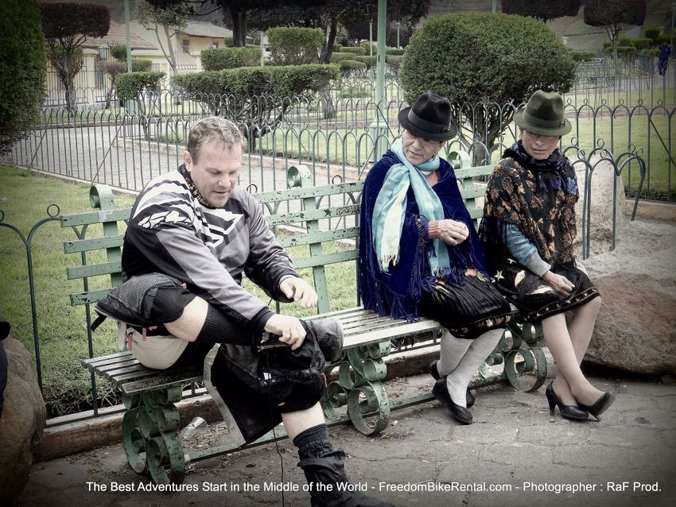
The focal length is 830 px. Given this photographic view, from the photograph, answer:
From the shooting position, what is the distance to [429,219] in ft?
13.3

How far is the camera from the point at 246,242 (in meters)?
3.47

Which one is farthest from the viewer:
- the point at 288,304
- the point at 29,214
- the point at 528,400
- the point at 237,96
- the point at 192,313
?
the point at 237,96

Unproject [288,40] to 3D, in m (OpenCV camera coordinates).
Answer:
(-1.35, -5.78, 22.53)

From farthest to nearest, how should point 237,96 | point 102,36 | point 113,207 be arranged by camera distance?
point 102,36 > point 237,96 > point 113,207

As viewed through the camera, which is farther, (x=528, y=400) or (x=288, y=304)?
(x=288, y=304)

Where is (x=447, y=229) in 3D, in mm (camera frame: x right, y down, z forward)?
(518, -115, 3943)

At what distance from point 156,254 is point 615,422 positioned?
7.61ft

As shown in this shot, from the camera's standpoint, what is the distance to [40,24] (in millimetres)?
8992

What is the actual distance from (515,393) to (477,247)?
2.75ft

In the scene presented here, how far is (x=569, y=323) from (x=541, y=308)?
0.26m

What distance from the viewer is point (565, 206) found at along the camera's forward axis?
4.18 m

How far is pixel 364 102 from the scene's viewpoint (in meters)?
23.4

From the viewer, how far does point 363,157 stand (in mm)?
13461

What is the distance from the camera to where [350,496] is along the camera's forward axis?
2938mm

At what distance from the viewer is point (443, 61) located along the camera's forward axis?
10562 millimetres

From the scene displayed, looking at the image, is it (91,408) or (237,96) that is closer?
(91,408)

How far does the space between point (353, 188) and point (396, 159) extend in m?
0.33

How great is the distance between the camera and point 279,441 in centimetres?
382

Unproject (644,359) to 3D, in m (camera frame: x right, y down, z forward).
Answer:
(1.62, 0.56, 4.39)

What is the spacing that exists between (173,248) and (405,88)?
27.4 feet

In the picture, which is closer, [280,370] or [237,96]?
[280,370]

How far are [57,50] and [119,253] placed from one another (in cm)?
2984
